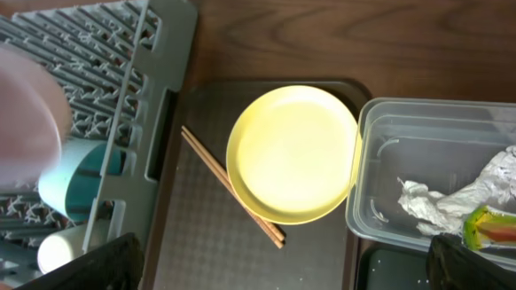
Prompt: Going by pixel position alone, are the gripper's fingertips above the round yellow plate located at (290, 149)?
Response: No.

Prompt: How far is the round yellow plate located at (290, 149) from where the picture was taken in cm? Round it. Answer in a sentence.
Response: The depth is 40 cm.

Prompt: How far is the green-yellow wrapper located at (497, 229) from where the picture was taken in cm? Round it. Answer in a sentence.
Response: The depth is 28 cm.

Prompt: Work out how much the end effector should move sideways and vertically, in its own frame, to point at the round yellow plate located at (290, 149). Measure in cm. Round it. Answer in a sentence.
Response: Aligning the claw with the round yellow plate located at (290, 149) in the gripper's frame takes 1 cm to the right and 9 cm down.

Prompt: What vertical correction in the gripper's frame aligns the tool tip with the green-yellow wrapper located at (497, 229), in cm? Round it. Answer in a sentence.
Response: In gripper coordinates, the vertical correction needed to align with the green-yellow wrapper located at (497, 229) is 11 cm down.

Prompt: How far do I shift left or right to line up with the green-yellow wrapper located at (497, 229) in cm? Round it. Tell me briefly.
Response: Maybe 21 cm to the right.

